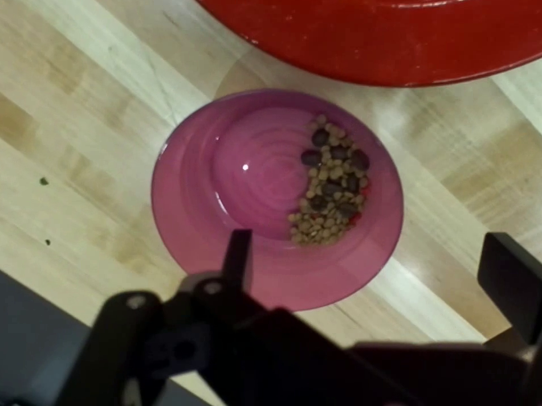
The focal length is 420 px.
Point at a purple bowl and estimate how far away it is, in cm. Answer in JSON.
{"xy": [228, 181], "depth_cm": 25.3}
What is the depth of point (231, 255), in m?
0.134
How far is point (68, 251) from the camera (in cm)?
29.2
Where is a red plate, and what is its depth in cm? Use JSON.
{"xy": [383, 40], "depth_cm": 19.4}
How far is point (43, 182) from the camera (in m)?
0.268
